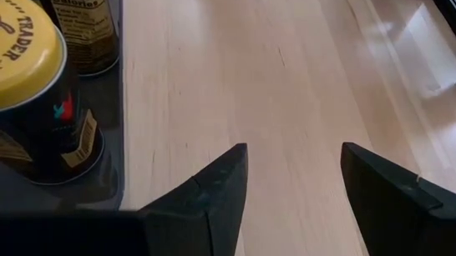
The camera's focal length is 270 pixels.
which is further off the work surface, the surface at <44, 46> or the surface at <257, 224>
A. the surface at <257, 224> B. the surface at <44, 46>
B.
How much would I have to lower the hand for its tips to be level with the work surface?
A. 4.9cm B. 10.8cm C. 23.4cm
B.
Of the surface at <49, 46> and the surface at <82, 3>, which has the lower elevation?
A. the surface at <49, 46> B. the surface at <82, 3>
B.
